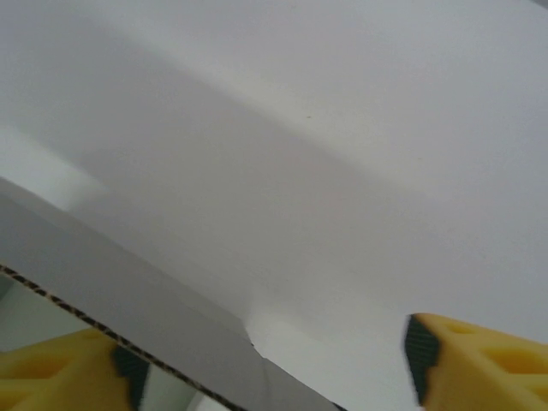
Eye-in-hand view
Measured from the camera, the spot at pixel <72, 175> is 24 centimeters away.
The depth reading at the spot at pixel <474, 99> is 29 centimeters.
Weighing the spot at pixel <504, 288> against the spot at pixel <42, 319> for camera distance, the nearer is the spot at pixel <42, 319>.
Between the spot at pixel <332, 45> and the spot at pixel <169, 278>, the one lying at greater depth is the spot at pixel <332, 45>.
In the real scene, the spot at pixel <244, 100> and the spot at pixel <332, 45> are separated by 10 centimeters, point to point.
